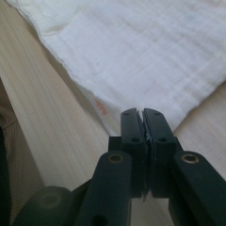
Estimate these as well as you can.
### Pick the nearer of the surface at x=6, y=113 and the folded white cloth towel near x=158, y=52. Return JSON.
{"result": "folded white cloth towel near x=158, y=52"}

### Pick the nearer of the surface at x=164, y=37 and the surface at x=200, y=131. Return JSON.
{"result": "surface at x=200, y=131"}

### Pick the nearer of the surface at x=105, y=146 and the surface at x=160, y=42. Return JSON.
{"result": "surface at x=105, y=146"}

### Pick the nearer of the surface at x=4, y=11 and the surface at x=139, y=27. Return JSON.
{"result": "surface at x=139, y=27"}

### How far is the surface at x=164, y=37 to the surface at x=6, y=113? Use millimetres. Return JSON.
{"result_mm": 206}

